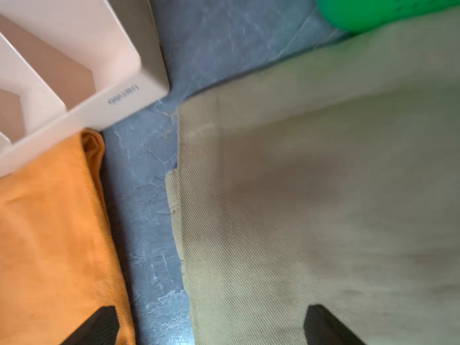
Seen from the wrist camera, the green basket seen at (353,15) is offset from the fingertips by 0.092 m right.
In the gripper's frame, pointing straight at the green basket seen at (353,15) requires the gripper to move up.
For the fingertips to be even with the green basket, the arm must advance 0.113 m.
